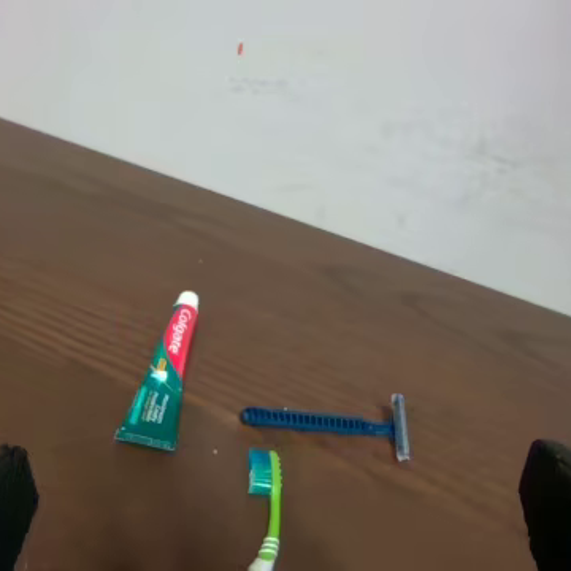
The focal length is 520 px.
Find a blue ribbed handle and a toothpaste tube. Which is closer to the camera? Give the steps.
Blue ribbed handle: at (256, 417), depth: about 33.1 cm
Toothpaste tube: at (146, 429), depth: about 29.6 cm
Comparison: 29.6 < 33.1
Closer: toothpaste tube
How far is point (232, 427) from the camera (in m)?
0.326
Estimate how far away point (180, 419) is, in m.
0.321
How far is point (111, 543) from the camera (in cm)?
24.5
